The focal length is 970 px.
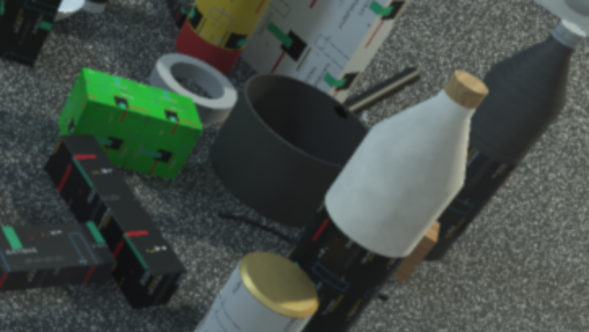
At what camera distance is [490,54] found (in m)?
1.93

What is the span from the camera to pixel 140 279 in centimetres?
86.1

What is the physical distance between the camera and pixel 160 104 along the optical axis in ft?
3.37

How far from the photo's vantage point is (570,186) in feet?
5.26

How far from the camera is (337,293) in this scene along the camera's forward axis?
0.87 meters

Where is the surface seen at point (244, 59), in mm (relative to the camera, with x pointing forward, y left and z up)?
(1387, 70, 151)

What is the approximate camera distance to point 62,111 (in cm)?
103.5

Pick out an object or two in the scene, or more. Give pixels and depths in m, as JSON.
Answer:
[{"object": "pot", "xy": [303, 122], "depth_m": 1.219}, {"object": "box", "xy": [329, 12], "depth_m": 1.294}, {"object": "can", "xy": [253, 323], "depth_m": 0.807}]

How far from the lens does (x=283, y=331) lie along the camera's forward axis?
2.663ft

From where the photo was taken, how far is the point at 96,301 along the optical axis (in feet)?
2.80

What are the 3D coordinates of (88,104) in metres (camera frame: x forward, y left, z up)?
(0.970, 0.208, 0.062)
